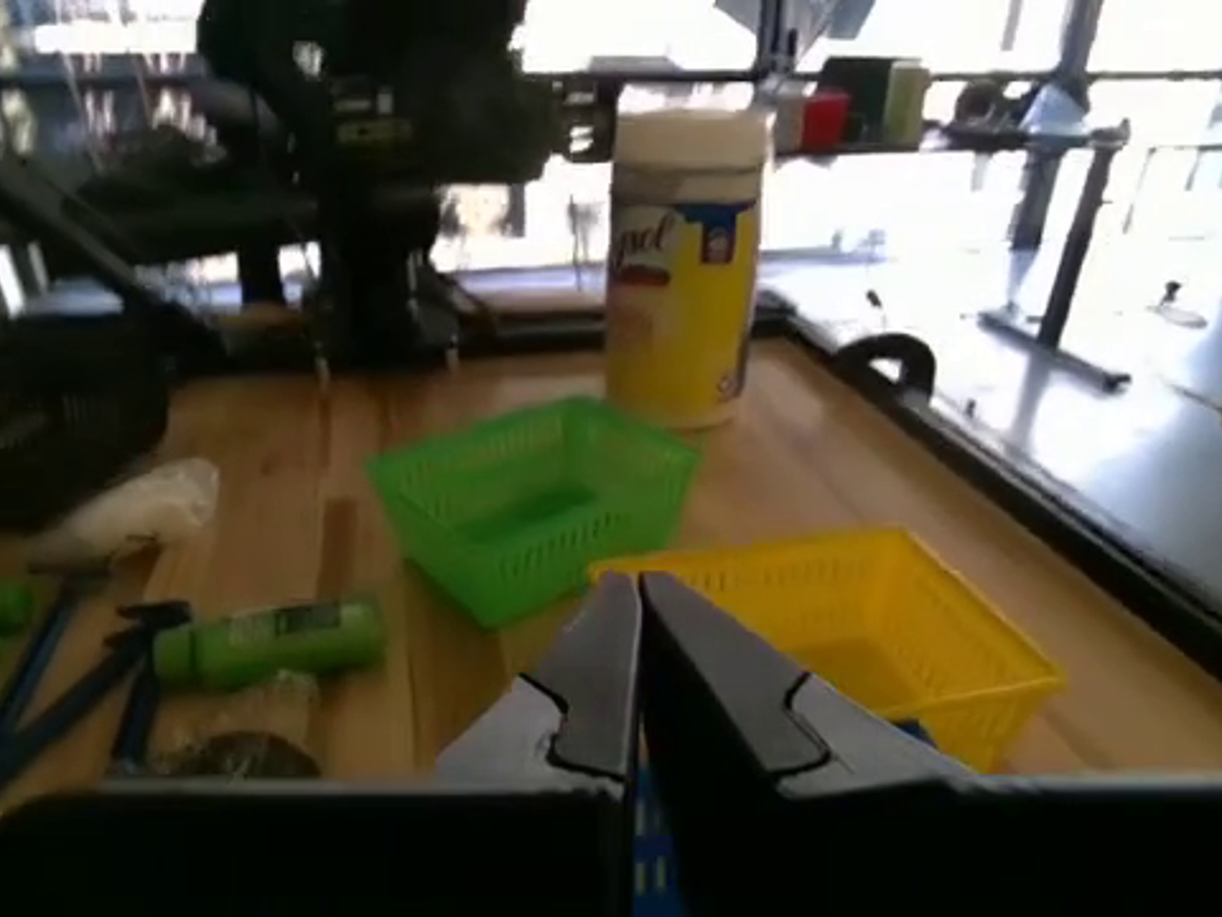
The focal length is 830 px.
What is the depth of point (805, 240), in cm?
359.0
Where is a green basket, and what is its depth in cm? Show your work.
Position in the image: (543, 492)
Opposite edges: (407, 557), (668, 435)
Size in pixels = sqrt((668 - 407)^2 + (557 - 435)^2) = 288 px
Physical size: about 16.0 cm
Depth = focal length * physical size / size in pixels = 830 * 16.0 / 288 = 46.1 cm
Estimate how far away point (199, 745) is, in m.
0.324
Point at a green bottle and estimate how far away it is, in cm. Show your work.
Position in the image: (227, 653)
Opposite edges: (157, 666), (379, 625)
Size in pixels = sqrt((379 - 157)^2 + (666 - 625)^2) = 226 px
Physical size: about 9.6 cm
Depth = focal length * physical size / size in pixels = 830 * 9.6 / 226 = 35.3 cm
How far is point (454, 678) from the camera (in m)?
0.372
